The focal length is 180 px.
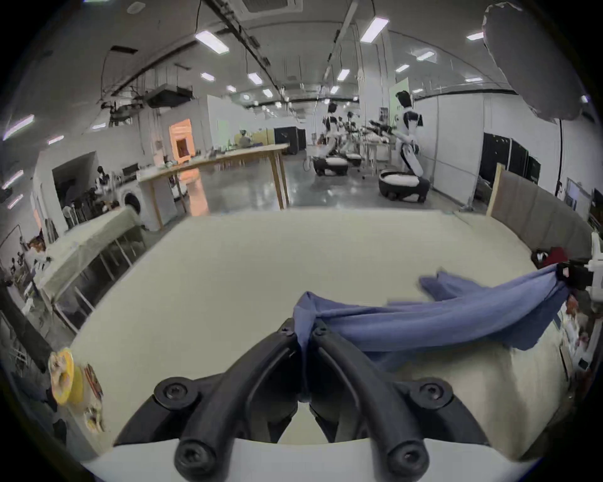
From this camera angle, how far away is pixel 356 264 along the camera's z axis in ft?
1.652

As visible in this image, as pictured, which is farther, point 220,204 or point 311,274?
point 220,204

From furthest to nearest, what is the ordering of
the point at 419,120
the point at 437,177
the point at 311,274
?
the point at 437,177, the point at 419,120, the point at 311,274

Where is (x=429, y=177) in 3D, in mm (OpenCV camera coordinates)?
(2440, -1233, 2705)

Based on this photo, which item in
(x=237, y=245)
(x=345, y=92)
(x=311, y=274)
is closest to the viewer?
(x=311, y=274)

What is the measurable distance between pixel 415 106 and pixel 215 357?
4.551 metres

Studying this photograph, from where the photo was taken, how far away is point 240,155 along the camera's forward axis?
144.3 cm

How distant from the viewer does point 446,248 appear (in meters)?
0.531

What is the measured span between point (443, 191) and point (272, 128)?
22.843 ft

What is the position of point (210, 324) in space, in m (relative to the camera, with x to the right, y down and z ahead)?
(-0.208, 0.189, 0.344)

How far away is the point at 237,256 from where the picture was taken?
571 millimetres

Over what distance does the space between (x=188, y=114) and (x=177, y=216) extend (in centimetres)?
562.3

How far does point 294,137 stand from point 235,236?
7.704 meters

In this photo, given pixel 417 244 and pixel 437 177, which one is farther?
pixel 437 177

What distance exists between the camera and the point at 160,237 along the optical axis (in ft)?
5.584

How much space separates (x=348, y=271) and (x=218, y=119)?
7769 millimetres

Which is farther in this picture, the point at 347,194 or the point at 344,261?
the point at 347,194

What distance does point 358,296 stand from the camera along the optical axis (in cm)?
40.1

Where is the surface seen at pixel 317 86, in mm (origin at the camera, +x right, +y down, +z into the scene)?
(672, -6873, 5956)

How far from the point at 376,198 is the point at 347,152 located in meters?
2.675

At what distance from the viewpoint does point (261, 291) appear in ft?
1.422

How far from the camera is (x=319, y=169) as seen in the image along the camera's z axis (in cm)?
340.9

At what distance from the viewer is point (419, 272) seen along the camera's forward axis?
0.445 metres
